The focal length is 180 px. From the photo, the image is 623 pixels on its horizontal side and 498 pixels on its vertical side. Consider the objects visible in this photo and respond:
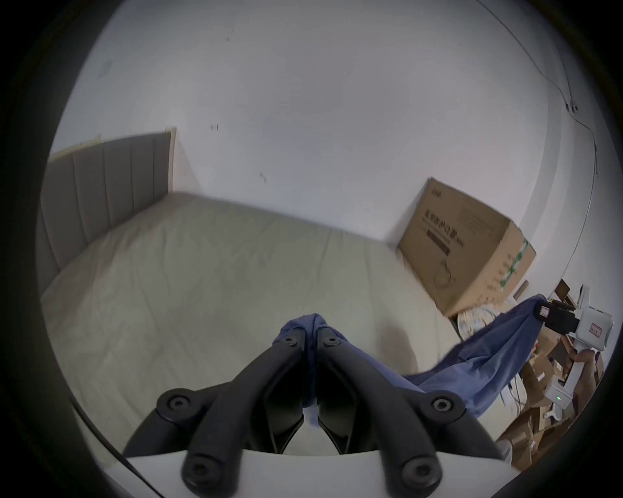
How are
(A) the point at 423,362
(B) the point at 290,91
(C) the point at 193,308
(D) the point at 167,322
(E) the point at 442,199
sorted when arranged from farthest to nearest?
(E) the point at 442,199 → (B) the point at 290,91 → (A) the point at 423,362 → (C) the point at 193,308 → (D) the point at 167,322

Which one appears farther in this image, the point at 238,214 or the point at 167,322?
the point at 238,214

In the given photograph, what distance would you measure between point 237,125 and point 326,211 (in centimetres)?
68.3

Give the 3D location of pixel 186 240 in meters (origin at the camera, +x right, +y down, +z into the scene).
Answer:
(-0.455, -0.032, 0.566)

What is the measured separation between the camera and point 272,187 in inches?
37.26

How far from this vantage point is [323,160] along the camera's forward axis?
88.0 centimetres

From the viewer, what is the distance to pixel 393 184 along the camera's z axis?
3.118 feet

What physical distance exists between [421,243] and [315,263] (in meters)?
0.653

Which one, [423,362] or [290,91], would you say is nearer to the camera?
[423,362]

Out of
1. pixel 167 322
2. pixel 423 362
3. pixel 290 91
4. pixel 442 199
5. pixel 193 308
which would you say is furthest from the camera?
pixel 442 199

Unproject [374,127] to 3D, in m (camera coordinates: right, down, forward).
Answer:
(0.322, -0.634, 0.780)

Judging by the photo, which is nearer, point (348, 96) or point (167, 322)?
point (167, 322)

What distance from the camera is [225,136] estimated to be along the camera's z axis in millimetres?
782

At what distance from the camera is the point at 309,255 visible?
2.389ft

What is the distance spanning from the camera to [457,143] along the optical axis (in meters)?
0.777

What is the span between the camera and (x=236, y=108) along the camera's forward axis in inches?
27.68

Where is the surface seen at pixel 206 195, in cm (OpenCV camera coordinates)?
(-61.9, -31.9, 94.2)

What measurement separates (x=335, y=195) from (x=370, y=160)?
0.906ft

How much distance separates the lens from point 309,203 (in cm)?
100.4

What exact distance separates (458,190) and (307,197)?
2.641ft

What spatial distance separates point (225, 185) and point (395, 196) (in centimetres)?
98.0

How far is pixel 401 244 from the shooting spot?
1115mm

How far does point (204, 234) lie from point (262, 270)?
289 millimetres
